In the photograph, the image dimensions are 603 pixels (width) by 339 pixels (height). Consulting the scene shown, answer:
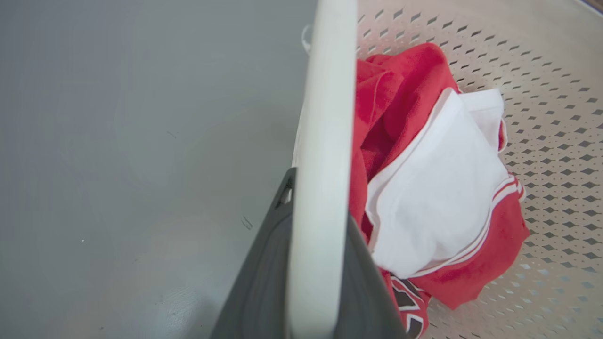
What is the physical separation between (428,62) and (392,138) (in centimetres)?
4.8

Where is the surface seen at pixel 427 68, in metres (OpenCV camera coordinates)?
(0.073, -0.053, 0.131)

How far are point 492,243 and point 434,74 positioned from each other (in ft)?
0.45

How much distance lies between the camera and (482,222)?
0.15 meters

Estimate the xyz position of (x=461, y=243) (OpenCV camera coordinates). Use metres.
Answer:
(0.104, 0.053, 0.146)

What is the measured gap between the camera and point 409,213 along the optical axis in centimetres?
13.6

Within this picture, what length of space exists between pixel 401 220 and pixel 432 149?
4.5 cm

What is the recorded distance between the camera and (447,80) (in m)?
0.13

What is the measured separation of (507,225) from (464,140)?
94mm

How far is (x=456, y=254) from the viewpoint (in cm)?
14.9

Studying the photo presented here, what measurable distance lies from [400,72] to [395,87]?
1.3 centimetres

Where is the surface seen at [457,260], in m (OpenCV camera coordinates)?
(0.106, 0.067, 0.154)

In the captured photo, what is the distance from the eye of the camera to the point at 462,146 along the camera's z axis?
13.8 centimetres

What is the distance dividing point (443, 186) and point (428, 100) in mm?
53

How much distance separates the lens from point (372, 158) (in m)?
0.14

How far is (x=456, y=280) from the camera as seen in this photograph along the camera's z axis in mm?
163

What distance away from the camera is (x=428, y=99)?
12.6 centimetres

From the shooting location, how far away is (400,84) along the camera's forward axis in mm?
128

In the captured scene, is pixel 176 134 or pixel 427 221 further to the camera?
pixel 176 134

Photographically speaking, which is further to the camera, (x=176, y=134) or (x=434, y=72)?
(x=176, y=134)

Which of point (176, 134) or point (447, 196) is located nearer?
point (447, 196)
